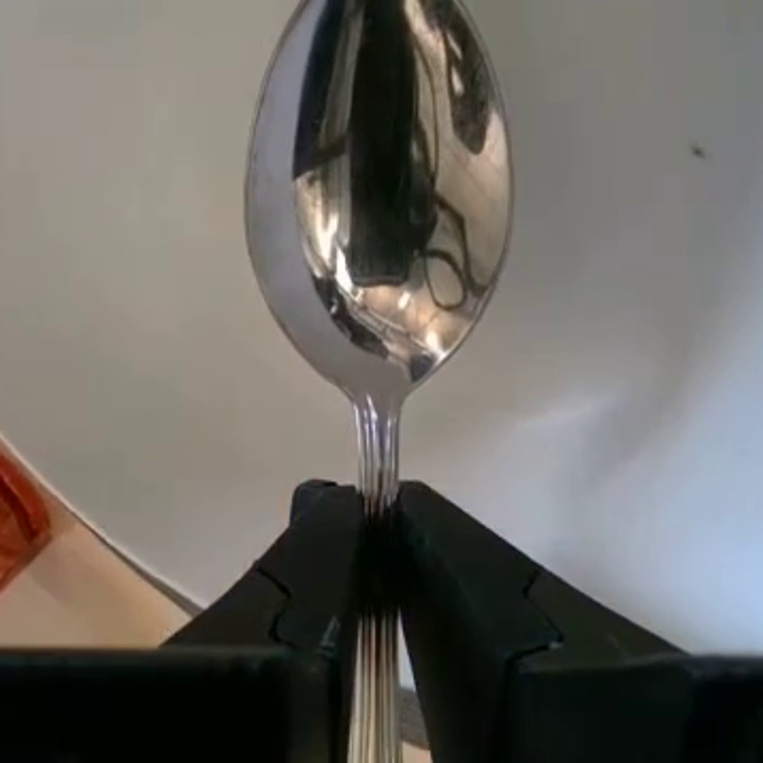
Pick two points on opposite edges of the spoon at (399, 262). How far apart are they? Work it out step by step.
Actual span ≈ 3.5 cm
Edges: (252, 262), (501, 262)
Apparent span = 501 - 252 = 249 px
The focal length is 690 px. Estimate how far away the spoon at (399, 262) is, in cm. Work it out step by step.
Distance = focal length · actual span / apparent span = 690 · 3.5 / 249 = 9.7 cm
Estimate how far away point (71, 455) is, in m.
0.253
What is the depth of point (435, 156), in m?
0.092
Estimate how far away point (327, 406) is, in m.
0.180
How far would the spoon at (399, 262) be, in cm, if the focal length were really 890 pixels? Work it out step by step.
Distance = focal length · actual span / apparent span = 890 · 3.5 / 249 = 12.5 cm
